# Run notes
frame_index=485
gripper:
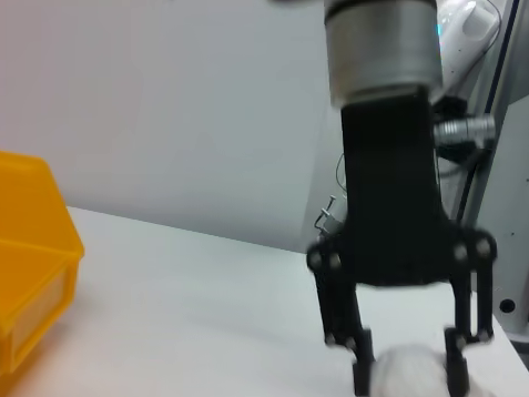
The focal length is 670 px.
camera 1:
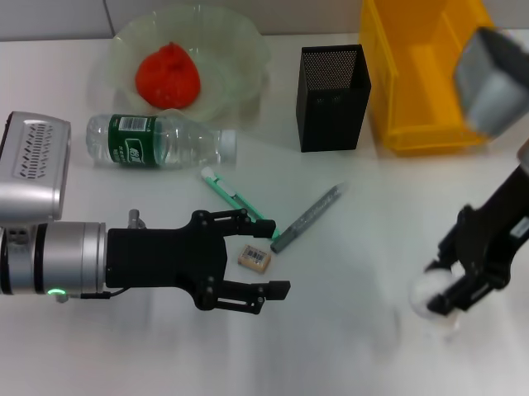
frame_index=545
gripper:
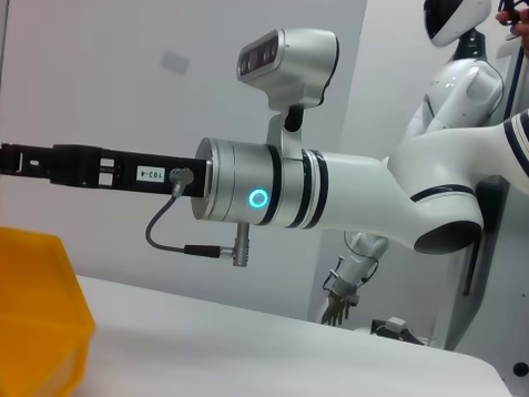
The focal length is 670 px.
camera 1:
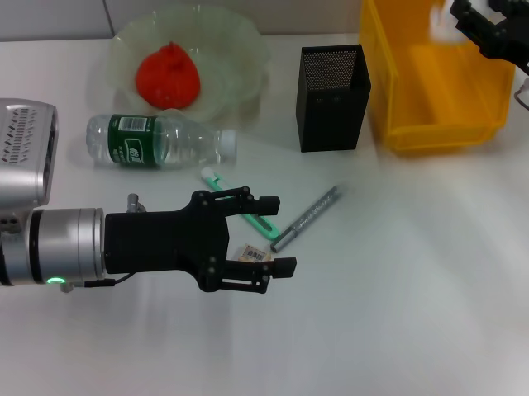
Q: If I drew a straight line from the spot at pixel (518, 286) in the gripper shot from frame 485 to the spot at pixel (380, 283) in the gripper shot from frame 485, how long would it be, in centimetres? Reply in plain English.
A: The spot at pixel (518, 286) in the gripper shot from frame 485 and the spot at pixel (380, 283) in the gripper shot from frame 485 sit about 193 cm from each other.
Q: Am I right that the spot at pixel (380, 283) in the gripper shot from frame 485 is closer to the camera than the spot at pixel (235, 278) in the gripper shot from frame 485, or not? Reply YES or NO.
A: YES
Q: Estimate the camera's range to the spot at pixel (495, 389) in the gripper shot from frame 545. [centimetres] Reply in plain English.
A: In camera coordinates, the spot at pixel (495, 389) in the gripper shot from frame 545 has a depth of 66 cm.
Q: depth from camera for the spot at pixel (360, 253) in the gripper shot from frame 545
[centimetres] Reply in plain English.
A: In camera coordinates, the spot at pixel (360, 253) in the gripper shot from frame 545 has a depth of 195 cm.
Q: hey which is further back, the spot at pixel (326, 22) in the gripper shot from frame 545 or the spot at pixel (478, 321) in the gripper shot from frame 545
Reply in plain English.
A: Of the spot at pixel (326, 22) in the gripper shot from frame 545 and the spot at pixel (478, 321) in the gripper shot from frame 545, the one farther from the camera is the spot at pixel (478, 321) in the gripper shot from frame 545.
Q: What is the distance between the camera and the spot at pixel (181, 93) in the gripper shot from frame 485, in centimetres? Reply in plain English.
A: Relative to the camera, the spot at pixel (181, 93) in the gripper shot from frame 485 sits at a depth of 78 cm.
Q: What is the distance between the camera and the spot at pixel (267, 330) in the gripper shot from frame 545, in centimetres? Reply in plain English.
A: The image puts the spot at pixel (267, 330) in the gripper shot from frame 545 at a depth of 71 cm.
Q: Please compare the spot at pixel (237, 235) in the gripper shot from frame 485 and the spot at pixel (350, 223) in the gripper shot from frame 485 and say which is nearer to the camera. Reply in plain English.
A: Between the spot at pixel (237, 235) in the gripper shot from frame 485 and the spot at pixel (350, 223) in the gripper shot from frame 485, the one that comes first in depth is the spot at pixel (350, 223) in the gripper shot from frame 485.
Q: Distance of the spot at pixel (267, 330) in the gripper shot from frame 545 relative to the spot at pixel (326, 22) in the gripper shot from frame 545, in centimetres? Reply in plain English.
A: The segment joining the spot at pixel (326, 22) in the gripper shot from frame 545 and the spot at pixel (267, 330) in the gripper shot from frame 545 has a length of 35 cm.
